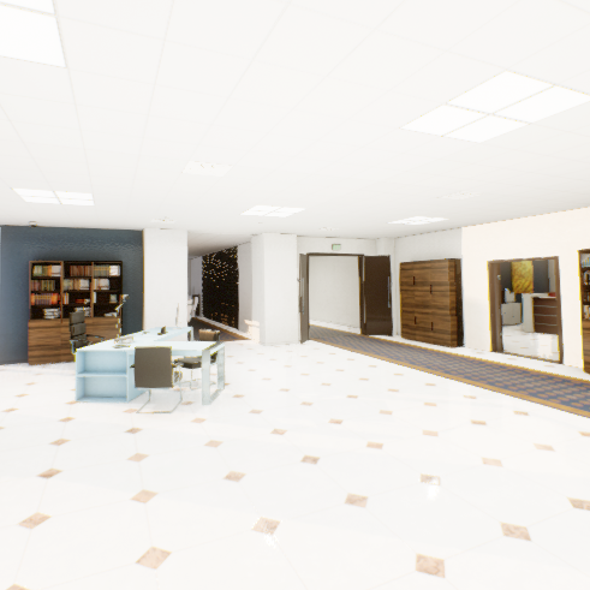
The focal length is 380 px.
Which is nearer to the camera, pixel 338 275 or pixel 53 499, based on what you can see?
pixel 53 499

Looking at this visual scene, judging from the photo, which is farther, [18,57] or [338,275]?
[338,275]

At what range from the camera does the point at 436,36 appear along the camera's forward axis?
1995mm

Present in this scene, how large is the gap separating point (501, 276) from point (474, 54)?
566 inches

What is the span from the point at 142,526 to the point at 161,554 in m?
0.35

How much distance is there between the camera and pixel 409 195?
5.93 m

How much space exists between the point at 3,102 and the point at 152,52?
1379 mm

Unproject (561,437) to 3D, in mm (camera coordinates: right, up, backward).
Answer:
(2819, -1489, -4373)

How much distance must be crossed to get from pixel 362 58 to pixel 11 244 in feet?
29.0

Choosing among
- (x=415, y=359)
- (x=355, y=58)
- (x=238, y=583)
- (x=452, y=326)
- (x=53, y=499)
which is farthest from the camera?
(x=452, y=326)

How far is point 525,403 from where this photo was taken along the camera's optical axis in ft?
18.2

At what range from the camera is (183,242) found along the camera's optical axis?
9.27 meters

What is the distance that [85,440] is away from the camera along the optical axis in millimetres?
4231

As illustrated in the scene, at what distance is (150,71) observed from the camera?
2218 mm

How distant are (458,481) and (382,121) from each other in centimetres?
307

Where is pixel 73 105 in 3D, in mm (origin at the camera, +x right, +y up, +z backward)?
(-1611, 1387, -2615)

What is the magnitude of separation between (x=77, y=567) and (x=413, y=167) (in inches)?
181

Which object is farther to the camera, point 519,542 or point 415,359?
point 415,359

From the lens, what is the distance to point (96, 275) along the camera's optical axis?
8.48m

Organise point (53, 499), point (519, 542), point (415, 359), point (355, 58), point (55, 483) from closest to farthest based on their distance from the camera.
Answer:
1. point (355, 58)
2. point (519, 542)
3. point (53, 499)
4. point (55, 483)
5. point (415, 359)

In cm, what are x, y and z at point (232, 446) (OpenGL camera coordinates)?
(-66, -155, -411)

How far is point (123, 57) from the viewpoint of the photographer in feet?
6.75

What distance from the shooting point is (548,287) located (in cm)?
1609
